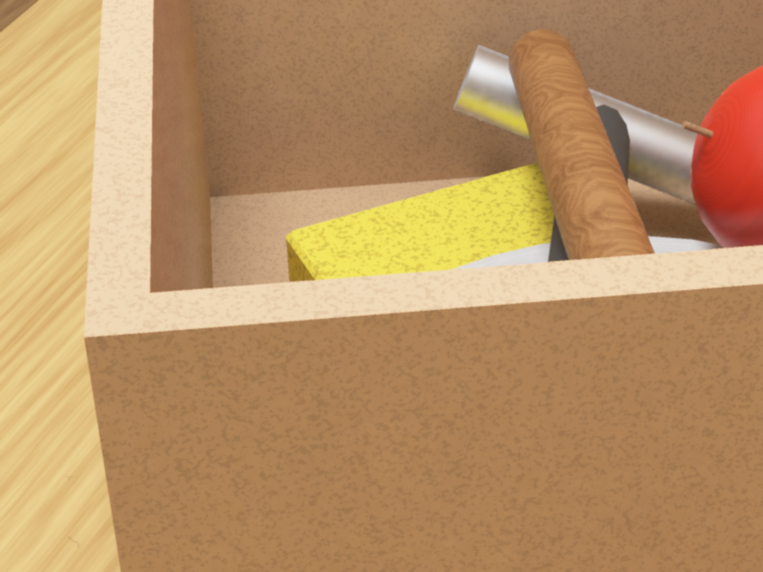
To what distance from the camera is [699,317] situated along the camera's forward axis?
1.276 feet

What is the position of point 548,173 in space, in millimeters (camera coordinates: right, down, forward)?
(54, -36, 628)

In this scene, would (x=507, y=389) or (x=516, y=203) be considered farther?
(x=516, y=203)

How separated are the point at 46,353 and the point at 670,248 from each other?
23.4 centimetres

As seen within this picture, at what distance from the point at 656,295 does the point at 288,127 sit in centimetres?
41.6

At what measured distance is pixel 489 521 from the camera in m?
0.418

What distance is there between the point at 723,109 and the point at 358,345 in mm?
281

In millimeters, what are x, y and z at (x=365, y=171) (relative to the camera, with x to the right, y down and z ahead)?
(-7, -47, 801)

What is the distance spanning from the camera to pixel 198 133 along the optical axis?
2.380 ft

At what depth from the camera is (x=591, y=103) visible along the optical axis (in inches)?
26.24

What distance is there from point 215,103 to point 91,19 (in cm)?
18.1

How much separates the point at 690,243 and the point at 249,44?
0.197 m

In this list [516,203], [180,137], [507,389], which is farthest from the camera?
[516,203]

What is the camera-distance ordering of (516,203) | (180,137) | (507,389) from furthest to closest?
(516,203)
(180,137)
(507,389)

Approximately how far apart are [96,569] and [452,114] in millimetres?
254

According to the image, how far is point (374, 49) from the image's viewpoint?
2.519ft

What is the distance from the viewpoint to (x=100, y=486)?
669mm

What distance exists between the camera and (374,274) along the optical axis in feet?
2.315

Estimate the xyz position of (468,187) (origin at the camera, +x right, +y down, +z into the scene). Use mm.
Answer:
(33, -38, 749)

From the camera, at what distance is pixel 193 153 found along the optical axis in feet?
2.183

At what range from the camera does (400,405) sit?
396 millimetres

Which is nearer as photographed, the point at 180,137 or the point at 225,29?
the point at 180,137

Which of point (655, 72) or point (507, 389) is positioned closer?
point (507, 389)
